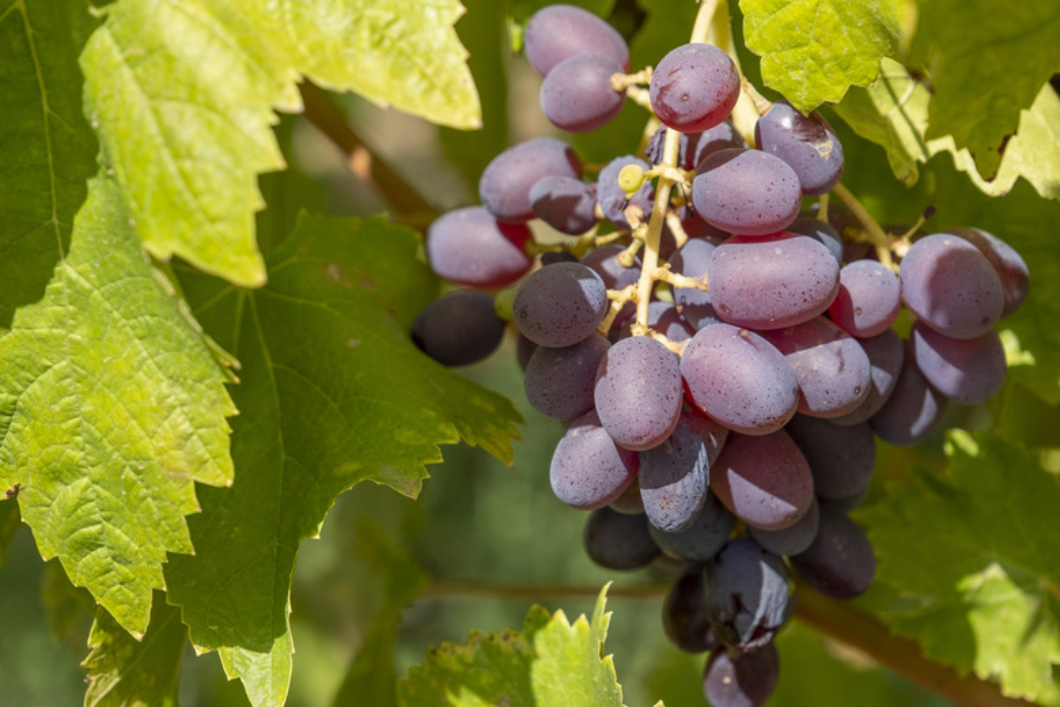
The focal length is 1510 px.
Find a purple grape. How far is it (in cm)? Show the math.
Pixel: (772, 280)
Opposite edges: (708, 284), (839, 276)
Size in pixels = sqrt((839 - 708)^2 + (284 - 276)^2) = 131 px
Physical size ≈ 2.5 cm
Depth = focal length * physical size / size in pixels = 1510 * 2.5 / 131 = 28.8 cm
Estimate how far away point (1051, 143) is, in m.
0.324
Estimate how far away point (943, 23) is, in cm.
26.4
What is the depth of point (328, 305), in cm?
34.9
